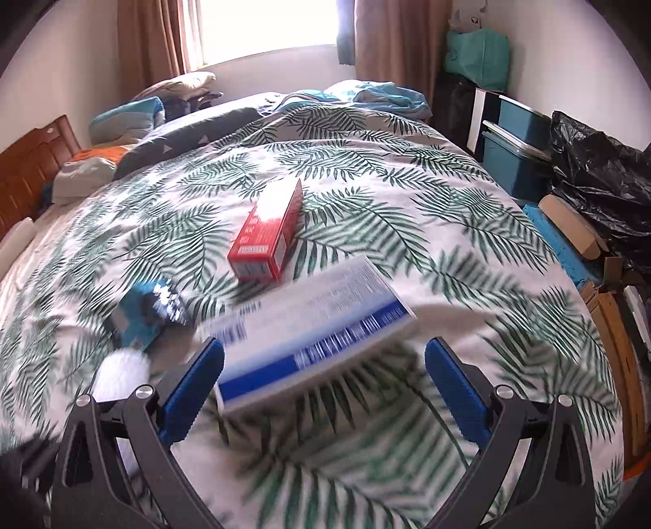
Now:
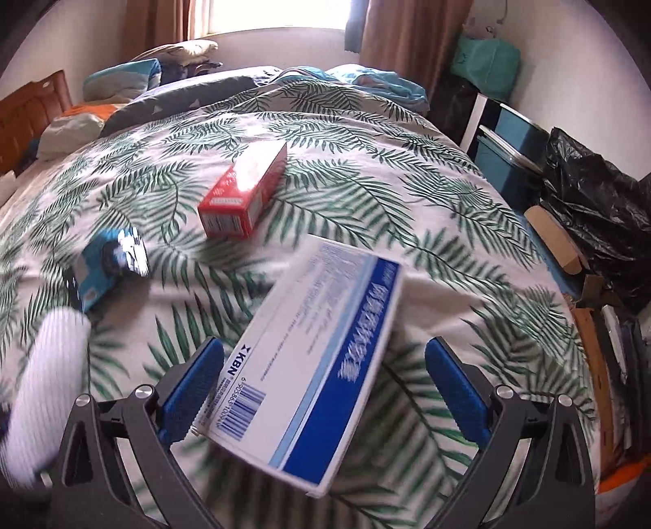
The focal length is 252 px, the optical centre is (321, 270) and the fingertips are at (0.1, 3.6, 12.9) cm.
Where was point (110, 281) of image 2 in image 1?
[153, 331]
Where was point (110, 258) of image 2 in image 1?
[151, 311]
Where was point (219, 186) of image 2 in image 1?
[244, 234]
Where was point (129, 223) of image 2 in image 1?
[161, 272]
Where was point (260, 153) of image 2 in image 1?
[277, 192]
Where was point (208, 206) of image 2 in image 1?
[236, 255]
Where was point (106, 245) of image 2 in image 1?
[144, 298]
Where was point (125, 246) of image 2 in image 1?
[163, 298]
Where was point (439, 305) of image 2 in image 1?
[456, 326]
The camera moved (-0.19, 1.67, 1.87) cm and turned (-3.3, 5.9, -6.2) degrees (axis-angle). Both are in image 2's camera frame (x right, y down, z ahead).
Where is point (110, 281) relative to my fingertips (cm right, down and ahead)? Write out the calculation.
In image 1: (153, 331)
Lens distortion: too large to triangulate
Depth by eye ≈ 13.7 cm
Right of the camera ≈ -15.7 cm
Down from the camera ≈ 0.8 cm
Offset = (right, down, depth) − fingertips = (-15.7, 0.8, 13.7) − (0.1, 3.6, 12.9) = (-15.8, -2.8, 0.8) cm
Between the fingers? no
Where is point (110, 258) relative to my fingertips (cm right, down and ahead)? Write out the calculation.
In image 1: (151, 311)
Lens distortion: too large to triangulate
Depth by eye ≈ 13.5 cm
Right of the camera ≈ -15.3 cm
Down from the camera ≈ -0.9 cm
Offset = (right, down, depth) − fingertips = (-15.3, -0.9, 13.5) − (0.1, 3.6, 12.9) = (-15.4, -4.5, 0.6) cm
Between the fingers? no
